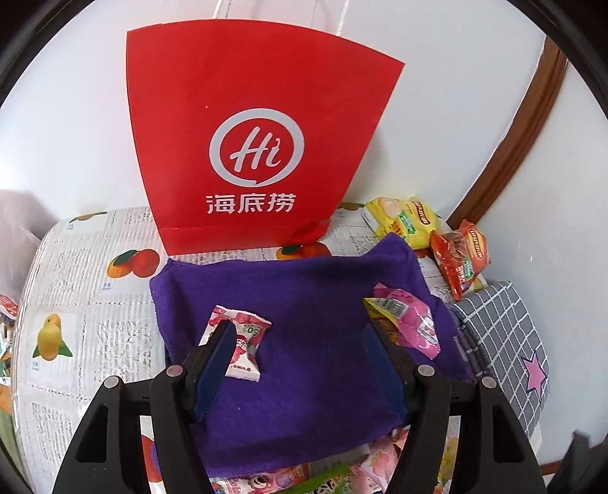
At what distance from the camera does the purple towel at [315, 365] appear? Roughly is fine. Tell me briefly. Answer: About 23 cm from the camera.
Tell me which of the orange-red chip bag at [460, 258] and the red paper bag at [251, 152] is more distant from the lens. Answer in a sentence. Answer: The orange-red chip bag is the more distant one.
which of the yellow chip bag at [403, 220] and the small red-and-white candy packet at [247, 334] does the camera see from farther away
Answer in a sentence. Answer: It would be the yellow chip bag.
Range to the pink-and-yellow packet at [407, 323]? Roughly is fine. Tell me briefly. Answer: Looks like 22 cm.
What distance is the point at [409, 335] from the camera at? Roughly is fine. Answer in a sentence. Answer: It's 22 cm away.
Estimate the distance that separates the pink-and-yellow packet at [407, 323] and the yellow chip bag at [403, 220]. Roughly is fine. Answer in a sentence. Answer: They're about 19 cm apart.
